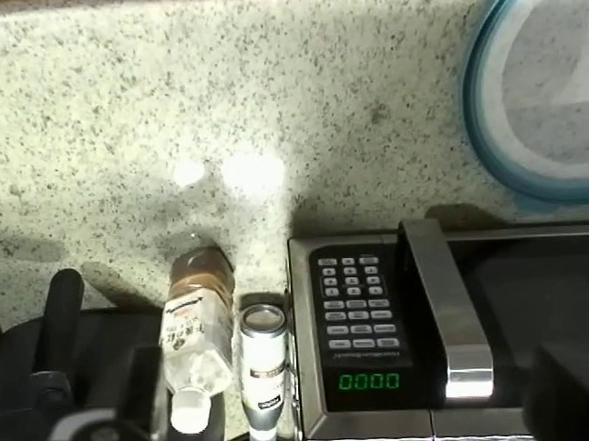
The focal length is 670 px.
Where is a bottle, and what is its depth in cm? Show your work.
Location: (195, 320)
Opposite edges: (160, 339), (231, 340)
Span in the image = √((231 - 160)² + (340 - 339)²) = 71 px
Physical span ≈ 6.4 cm
Distance = focal length · physical span / span in the image = 670 · 6.4 / 71 = 60.4 cm
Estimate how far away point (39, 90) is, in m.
0.60
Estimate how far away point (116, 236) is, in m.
0.70
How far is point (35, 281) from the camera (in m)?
0.74
